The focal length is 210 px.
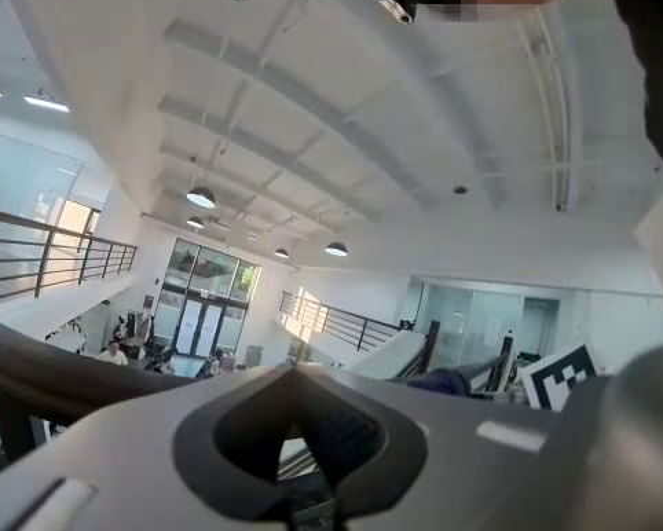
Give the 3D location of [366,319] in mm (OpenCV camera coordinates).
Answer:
(840, 1274, 4866)

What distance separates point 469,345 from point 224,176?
723.6 centimetres

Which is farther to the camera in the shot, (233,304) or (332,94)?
(233,304)

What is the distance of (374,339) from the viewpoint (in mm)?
4639

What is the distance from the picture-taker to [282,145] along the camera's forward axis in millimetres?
3482

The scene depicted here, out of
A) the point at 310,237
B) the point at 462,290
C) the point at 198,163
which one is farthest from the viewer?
the point at 310,237

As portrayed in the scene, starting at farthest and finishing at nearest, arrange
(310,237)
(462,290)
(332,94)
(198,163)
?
(310,237), (462,290), (198,163), (332,94)

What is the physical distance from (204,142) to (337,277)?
4.843m

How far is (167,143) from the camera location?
3.372 metres

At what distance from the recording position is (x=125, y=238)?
13.089 feet

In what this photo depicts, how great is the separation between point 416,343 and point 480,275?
5.513 ft

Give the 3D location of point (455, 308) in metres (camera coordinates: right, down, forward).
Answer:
(3.297, 1.115, 5.199)

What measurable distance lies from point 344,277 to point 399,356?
317.9cm

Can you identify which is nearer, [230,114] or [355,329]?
[230,114]

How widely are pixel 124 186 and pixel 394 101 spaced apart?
4.806 meters

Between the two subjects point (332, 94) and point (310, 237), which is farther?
point (310, 237)

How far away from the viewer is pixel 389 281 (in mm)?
5058

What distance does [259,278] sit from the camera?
7.037m

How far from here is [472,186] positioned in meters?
3.432

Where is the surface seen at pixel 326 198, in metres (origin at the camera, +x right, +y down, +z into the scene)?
(-0.094, -1.625, 4.967)

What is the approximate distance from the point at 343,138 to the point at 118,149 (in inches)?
135.52

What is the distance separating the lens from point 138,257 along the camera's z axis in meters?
4.910

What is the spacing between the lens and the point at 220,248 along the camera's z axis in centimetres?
634.3
